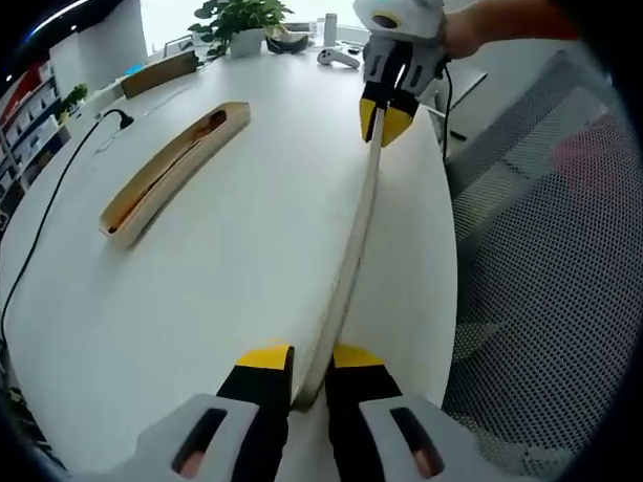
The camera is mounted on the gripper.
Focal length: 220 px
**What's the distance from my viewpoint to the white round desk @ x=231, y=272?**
About 0.144 m

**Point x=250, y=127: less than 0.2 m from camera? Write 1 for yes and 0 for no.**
0

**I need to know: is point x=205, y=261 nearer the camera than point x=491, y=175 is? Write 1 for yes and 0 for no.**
1

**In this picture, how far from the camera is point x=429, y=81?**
About 0.152 m

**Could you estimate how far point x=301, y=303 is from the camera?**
About 0.137 m

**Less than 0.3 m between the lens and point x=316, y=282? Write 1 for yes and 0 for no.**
1

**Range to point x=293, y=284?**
About 0.143 m

